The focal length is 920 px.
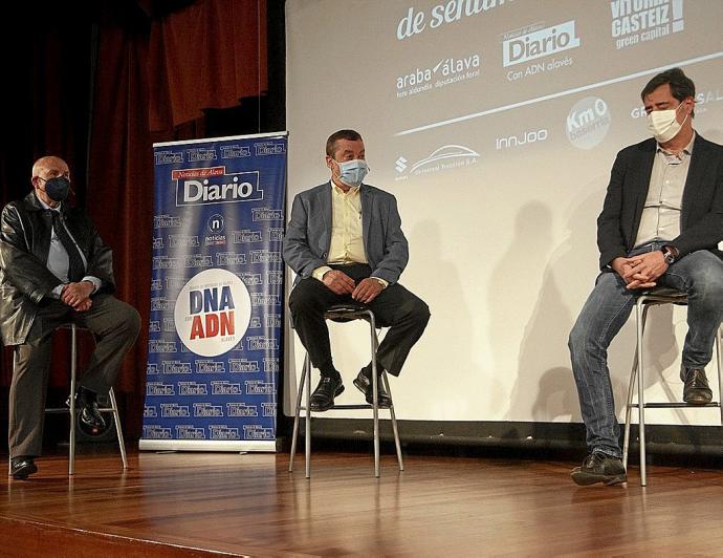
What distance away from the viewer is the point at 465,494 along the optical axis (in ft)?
8.92

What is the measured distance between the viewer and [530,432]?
13.2 ft

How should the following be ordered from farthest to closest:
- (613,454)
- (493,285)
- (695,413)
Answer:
(493,285) > (695,413) > (613,454)

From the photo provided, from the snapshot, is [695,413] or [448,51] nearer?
[695,413]

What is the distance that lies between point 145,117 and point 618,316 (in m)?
3.81

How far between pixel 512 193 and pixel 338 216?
3.34 ft

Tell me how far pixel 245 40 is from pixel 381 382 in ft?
7.88

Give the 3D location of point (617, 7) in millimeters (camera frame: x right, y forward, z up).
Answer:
(1062, 3814, 1122)

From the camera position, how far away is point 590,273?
3.84 metres

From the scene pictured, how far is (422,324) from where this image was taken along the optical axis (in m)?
3.35

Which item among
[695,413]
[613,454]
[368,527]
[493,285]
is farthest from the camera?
[493,285]

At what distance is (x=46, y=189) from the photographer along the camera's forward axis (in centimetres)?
365

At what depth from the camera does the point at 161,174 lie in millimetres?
5066

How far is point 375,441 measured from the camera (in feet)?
10.6

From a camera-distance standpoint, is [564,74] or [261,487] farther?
[564,74]

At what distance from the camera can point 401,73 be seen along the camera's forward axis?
4.61 metres

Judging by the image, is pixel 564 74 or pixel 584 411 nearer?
pixel 584 411

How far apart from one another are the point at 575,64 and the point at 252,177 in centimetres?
180

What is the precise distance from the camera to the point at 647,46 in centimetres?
371

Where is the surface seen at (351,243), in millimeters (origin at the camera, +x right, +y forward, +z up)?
(-37, 3463, 132)

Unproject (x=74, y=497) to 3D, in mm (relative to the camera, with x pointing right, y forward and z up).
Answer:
(-860, 2762, -655)

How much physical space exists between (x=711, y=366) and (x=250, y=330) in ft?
7.58

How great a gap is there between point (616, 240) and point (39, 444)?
2.16m
